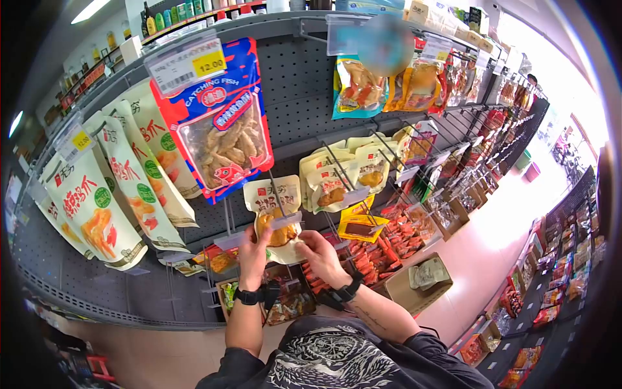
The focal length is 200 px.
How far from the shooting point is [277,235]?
16.52 inches

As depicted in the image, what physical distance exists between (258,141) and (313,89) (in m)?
0.182

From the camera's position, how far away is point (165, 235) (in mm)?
253

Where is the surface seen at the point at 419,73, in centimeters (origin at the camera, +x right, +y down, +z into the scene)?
(26.5, -28.1, 36.2)

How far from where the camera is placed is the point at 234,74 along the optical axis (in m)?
0.235

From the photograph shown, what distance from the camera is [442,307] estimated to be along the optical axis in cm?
125.1

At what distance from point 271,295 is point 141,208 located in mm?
319

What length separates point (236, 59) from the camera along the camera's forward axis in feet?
0.736

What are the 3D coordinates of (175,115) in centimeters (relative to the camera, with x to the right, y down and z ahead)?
(-18.0, -10.1, 21.1)

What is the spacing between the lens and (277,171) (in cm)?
54.9

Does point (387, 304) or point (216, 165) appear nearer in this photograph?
point (216, 165)

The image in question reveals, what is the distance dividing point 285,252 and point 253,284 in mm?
101

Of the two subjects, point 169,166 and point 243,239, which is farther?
point 243,239

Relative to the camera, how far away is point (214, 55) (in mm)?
116

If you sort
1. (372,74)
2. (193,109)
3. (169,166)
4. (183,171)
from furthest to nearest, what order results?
1. (372,74)
2. (183,171)
3. (169,166)
4. (193,109)

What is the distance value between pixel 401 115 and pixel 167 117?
2.053 ft

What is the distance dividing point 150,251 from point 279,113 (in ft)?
2.380

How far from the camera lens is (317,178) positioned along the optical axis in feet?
1.627

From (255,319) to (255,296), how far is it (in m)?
0.065

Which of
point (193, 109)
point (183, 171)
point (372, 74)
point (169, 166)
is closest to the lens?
point (193, 109)

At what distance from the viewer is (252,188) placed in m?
0.433

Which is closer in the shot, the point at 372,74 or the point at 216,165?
the point at 216,165

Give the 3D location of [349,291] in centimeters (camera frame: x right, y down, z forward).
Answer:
(8.3, 20.9, 36.7)
